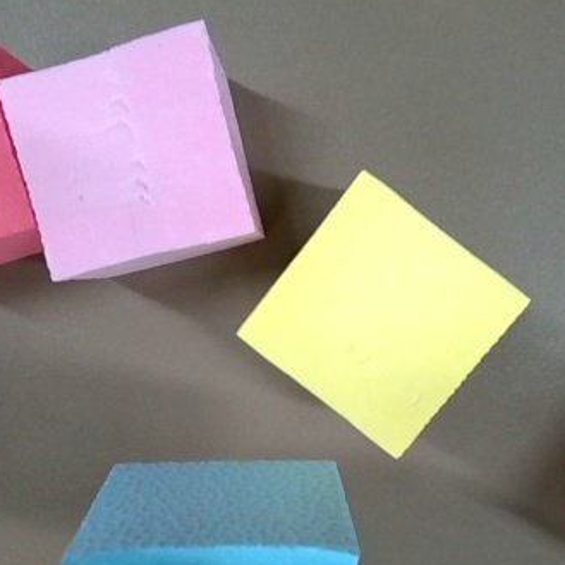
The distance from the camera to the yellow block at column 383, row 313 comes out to 19.3cm.
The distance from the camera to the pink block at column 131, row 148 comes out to 19.1cm.
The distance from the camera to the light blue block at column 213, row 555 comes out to 12.5cm.
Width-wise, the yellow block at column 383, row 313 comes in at 6.1cm.
